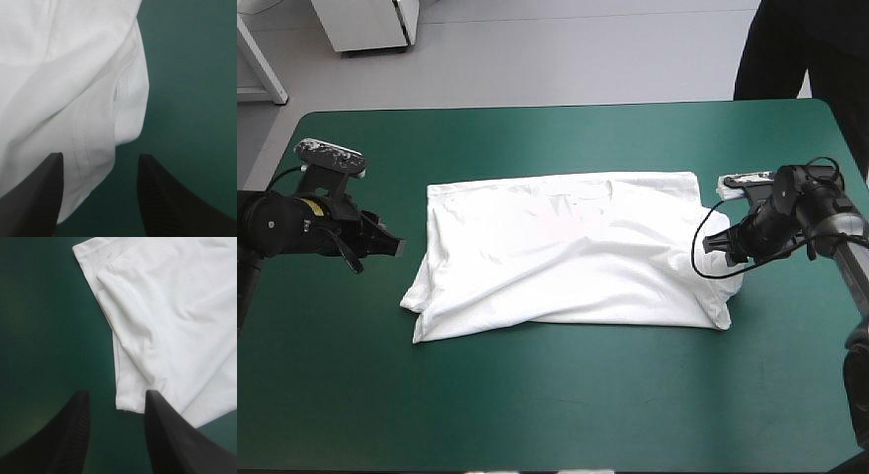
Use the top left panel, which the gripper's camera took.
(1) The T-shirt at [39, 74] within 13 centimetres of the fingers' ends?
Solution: yes
